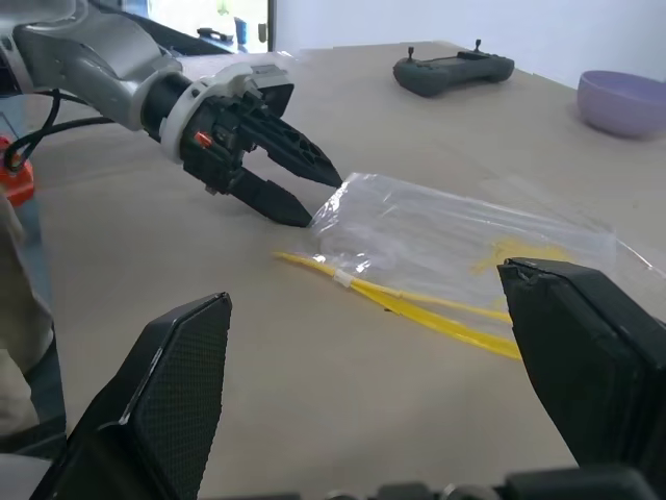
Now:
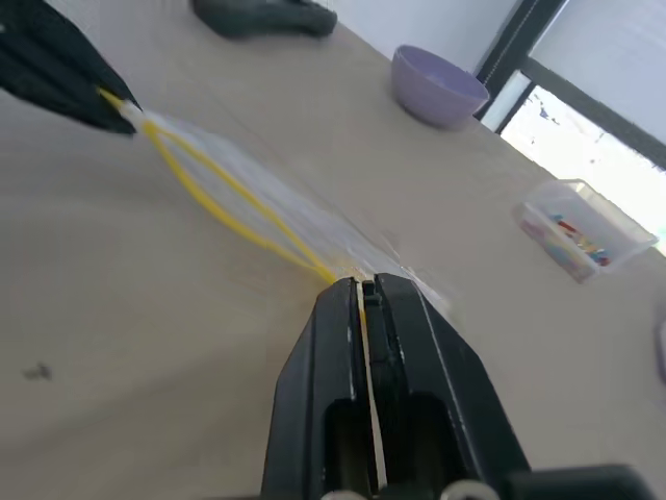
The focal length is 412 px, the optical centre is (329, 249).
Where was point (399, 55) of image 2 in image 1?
[584, 80]
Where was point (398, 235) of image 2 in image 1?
[612, 229]
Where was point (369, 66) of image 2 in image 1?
[550, 96]
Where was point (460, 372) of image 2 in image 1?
on the gripper
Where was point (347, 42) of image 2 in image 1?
[523, 80]
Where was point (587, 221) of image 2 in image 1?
out of view
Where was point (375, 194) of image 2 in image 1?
[582, 199]
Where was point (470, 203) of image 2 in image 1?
out of view
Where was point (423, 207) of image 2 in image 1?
[632, 207]
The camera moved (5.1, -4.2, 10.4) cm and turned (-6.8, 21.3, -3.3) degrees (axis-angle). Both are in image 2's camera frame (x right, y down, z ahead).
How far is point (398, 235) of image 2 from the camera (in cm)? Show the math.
Match in image 1: (612, 229)
Lens distortion: small
Corrected for the turn = (612, 229) rotated by (6.8, -21.3, 3.3) degrees = (429, 196)
Shift in y = 196 - 235 = -39 px
Pixels from centre = 196 - 249 = -53 px
Depth = (focal length × move down - pixels from centre × move ahead) / shift = (412 × (-4.2) - (-53) × 10.4) / (-39) = (-1730.4 - (-551.2)) / (-39) = -1179.2 / (-39) = 30.2 cm
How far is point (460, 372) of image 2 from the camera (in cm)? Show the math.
Match in image 1: it moves with the camera, so can't triangulate
Depth ≈ 6.3 cm
